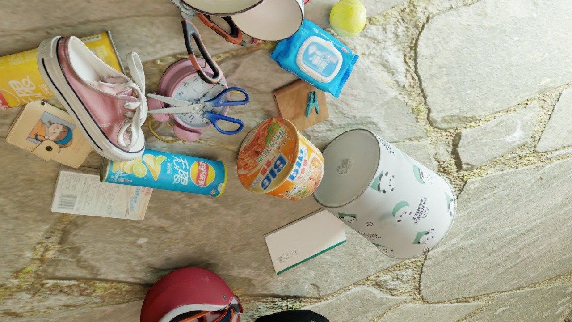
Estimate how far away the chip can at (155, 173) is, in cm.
73.4
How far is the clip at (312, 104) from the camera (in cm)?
80.2
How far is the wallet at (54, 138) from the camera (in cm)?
65.0
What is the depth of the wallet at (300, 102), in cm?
81.5
